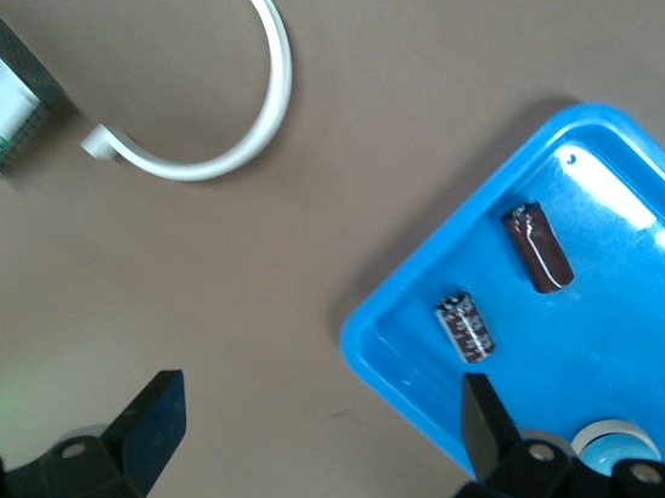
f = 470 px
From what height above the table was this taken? ~14.0 in
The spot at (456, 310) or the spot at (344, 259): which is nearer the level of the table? the spot at (344, 259)
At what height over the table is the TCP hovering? ~8.4 in
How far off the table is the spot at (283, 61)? ~0.9 in
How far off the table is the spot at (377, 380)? ~1.2 in
